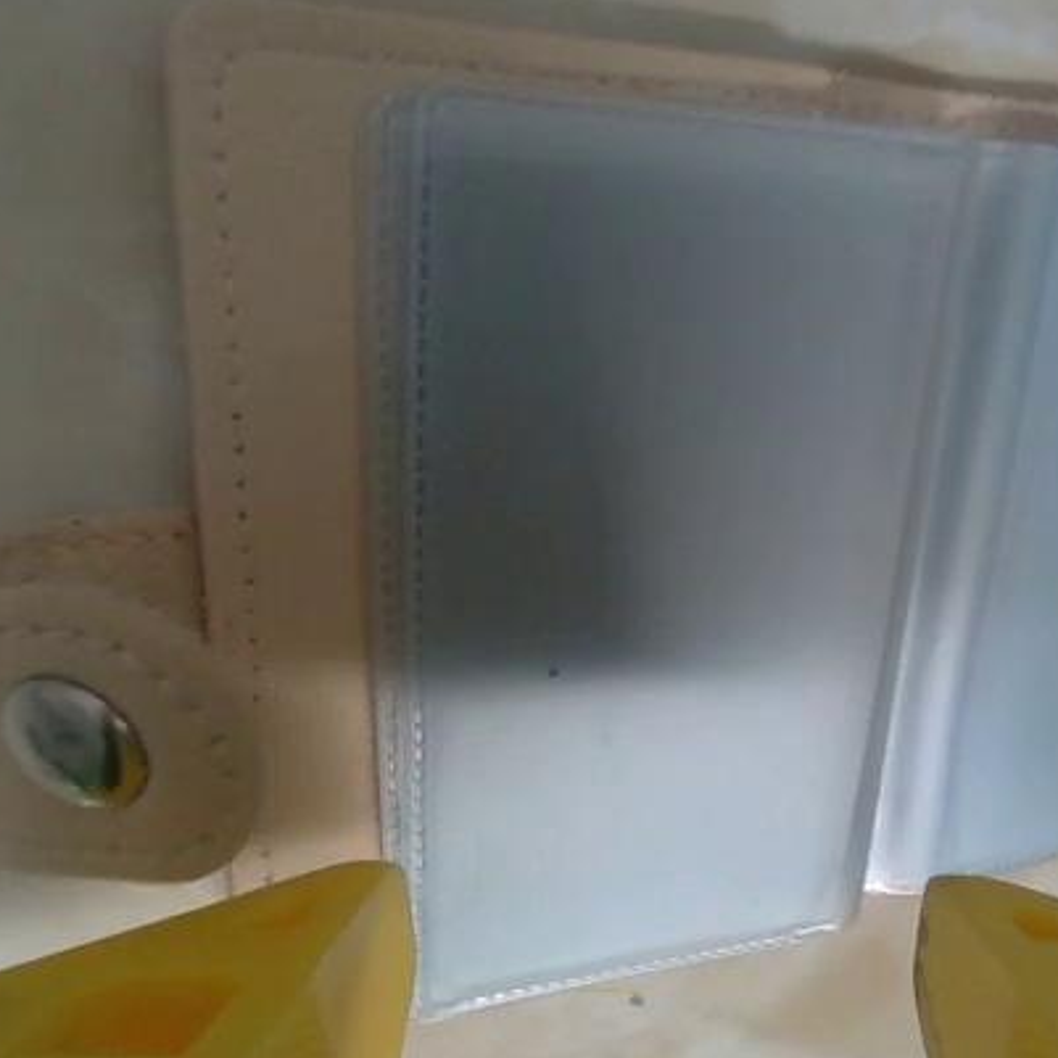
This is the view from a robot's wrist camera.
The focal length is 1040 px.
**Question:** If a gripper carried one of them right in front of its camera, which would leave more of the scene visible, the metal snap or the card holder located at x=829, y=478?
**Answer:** The metal snap

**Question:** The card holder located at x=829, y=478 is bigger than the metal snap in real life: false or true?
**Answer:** True

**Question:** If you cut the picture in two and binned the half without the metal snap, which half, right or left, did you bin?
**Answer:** Right

